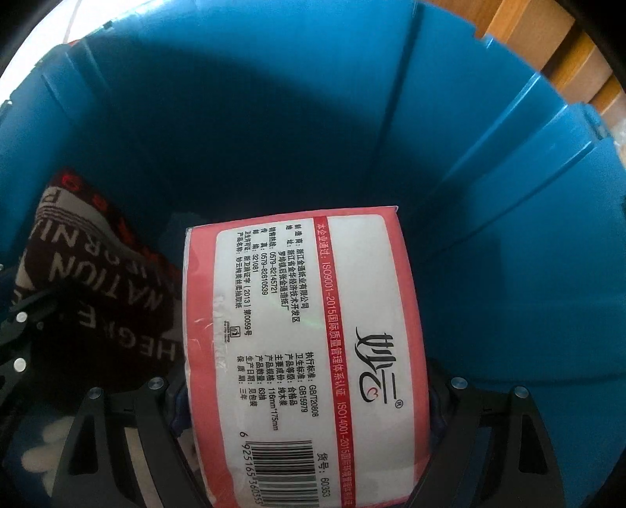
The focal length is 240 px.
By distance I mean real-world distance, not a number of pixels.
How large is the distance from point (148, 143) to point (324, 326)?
9.40 inches

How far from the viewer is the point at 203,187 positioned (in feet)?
0.77

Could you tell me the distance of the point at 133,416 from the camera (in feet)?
0.17

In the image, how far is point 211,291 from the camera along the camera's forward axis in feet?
0.23

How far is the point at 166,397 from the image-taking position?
0.211 feet

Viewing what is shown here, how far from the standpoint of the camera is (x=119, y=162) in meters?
0.18

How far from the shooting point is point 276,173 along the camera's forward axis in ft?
0.64

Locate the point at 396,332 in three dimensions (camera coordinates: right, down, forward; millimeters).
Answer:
(25, 19, 63)

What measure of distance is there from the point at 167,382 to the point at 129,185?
0.24 meters

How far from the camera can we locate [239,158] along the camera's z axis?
0.18 metres

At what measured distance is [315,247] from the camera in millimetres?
72

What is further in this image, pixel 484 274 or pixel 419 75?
pixel 484 274

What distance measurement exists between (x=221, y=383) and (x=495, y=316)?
0.449 ft

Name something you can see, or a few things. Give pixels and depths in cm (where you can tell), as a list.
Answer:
- blue bin [273, 117]: 14.0 cm
- sock [90, 281]

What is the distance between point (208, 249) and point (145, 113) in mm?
178

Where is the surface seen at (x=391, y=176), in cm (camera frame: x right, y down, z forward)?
(6.3, -6.8, 16.6)

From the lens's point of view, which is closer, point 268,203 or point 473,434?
point 473,434

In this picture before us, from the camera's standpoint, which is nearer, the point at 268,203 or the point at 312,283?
the point at 312,283
